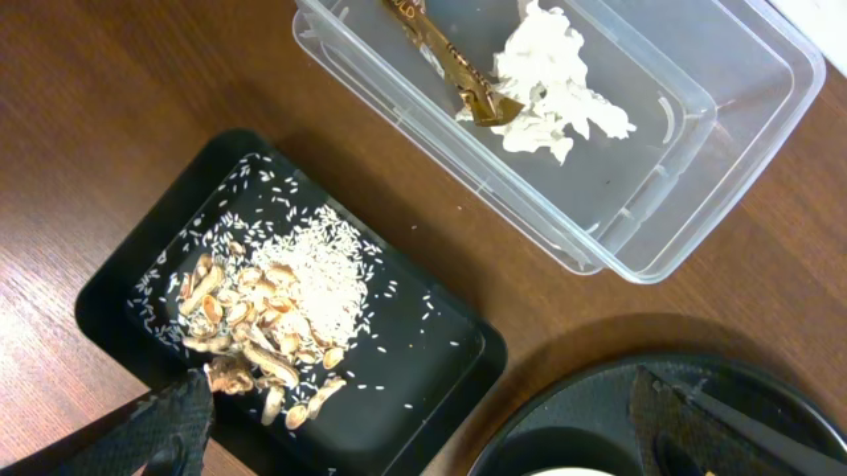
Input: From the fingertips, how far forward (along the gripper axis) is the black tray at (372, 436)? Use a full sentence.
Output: In the pointing direction, the distance still to close between the jaws and the black tray at (372, 436) is 0.169 m.
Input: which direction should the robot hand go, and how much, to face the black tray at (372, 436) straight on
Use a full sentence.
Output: The alignment correction needed for the black tray at (372, 436) in the end effector's frame is 0.042 m left and 0.223 m down.
